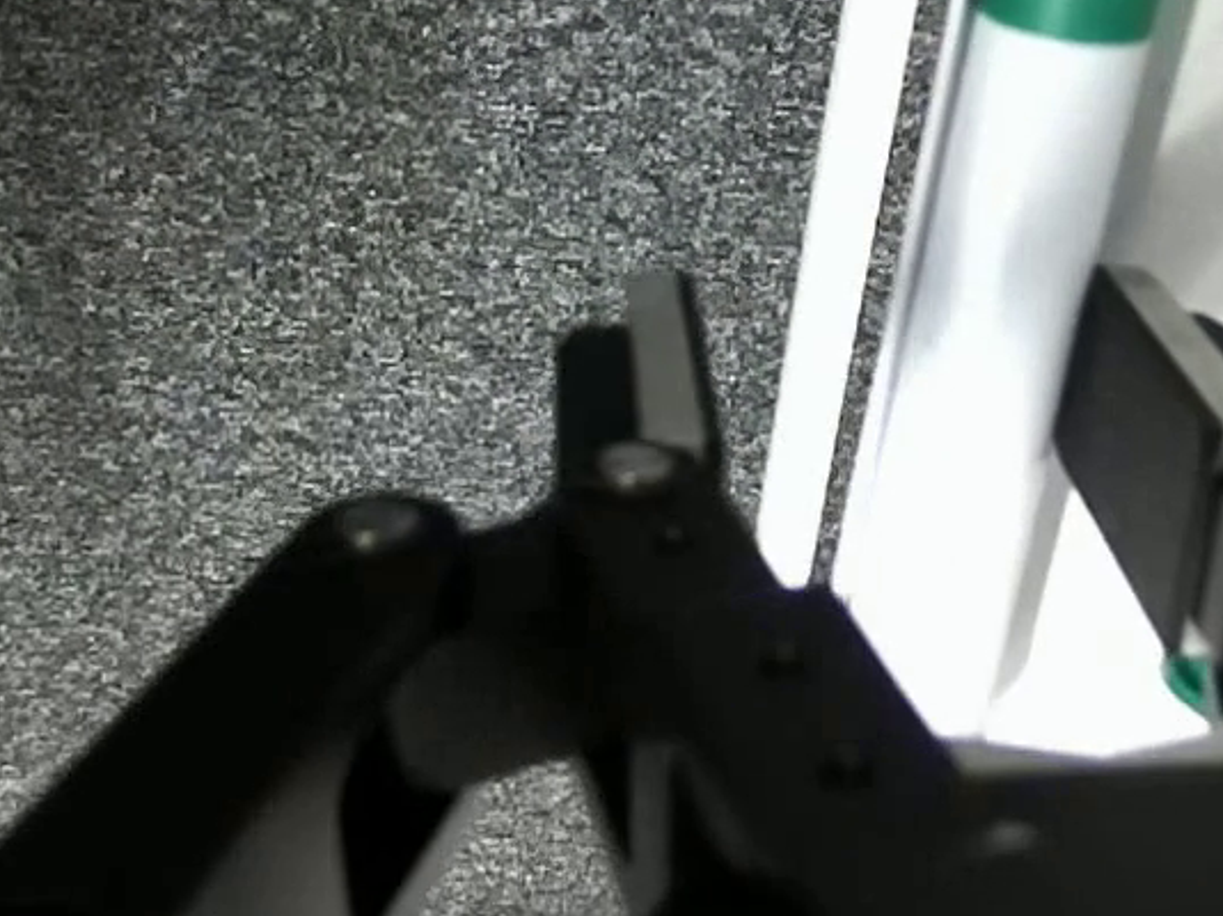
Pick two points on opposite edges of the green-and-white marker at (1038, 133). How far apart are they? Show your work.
Actual span ≈ 1.7 cm
Edge pixels: (949, 112), (1121, 153)
Span in the image = √((1121 - 949)² + (153 - 112)²) = 177 px
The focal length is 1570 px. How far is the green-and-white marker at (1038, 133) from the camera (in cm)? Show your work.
Distance from the camera = focal length · actual span / span in the image = 1570 · 1.7 / 177 = 15.1 cm
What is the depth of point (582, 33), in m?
0.81
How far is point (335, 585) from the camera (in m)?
0.12
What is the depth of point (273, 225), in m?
0.85
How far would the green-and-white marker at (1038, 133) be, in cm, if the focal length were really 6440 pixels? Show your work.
Distance from the camera = focal length · actual span / span in the image = 6440 · 1.7 / 177 = 61.9 cm
